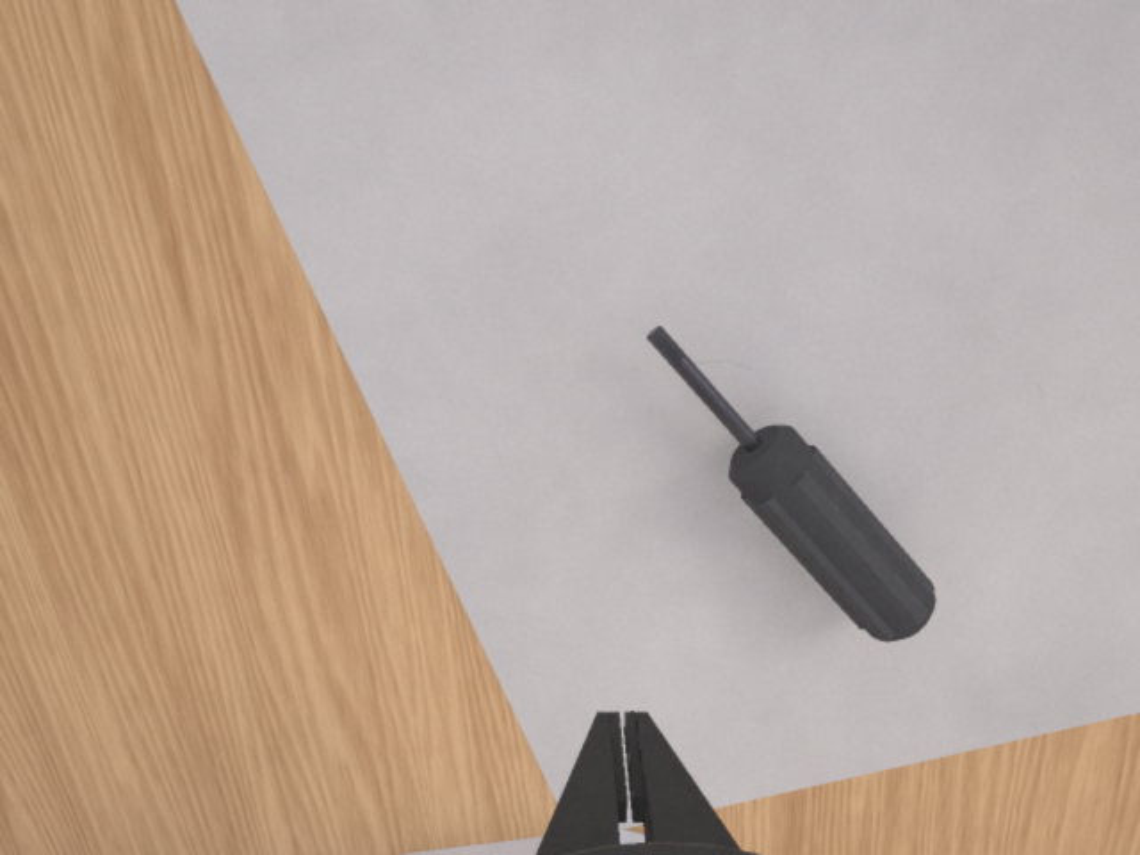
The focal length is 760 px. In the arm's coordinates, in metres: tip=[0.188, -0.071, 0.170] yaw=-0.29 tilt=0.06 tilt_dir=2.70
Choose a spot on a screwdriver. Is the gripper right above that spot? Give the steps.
Screwdriver: at (816, 515)
Going straight down, the gripper lands at: (619, 545)
Offset right in the picture ≈ 0.050 m
Offset up in the picture ≈ 0.022 m
Picture right, in the arm's axes = (cos(yaw), sin(yaw)) = (cos(-0.29), sin(-0.29)) = (0.958, -0.286)
Picture up, in the arm's axes = (-sin(yaw), cos(yaw)) = (0.286, 0.958)
Move = offset right * picture right + offset up * picture up = 0.050 * (0.958, -0.286) + 0.022 * (0.286, 0.958) = (0.054, 0.007) m
Goal = tip + move = (0.188, -0.071) + (0.054, 0.007) = (0.242, -0.064) m
Length of the move = sqrt(0.054^2 + 0.007^2) = 0.054 m
Lined up (within 0.02 m)? 0.054 >= 0.02, so no
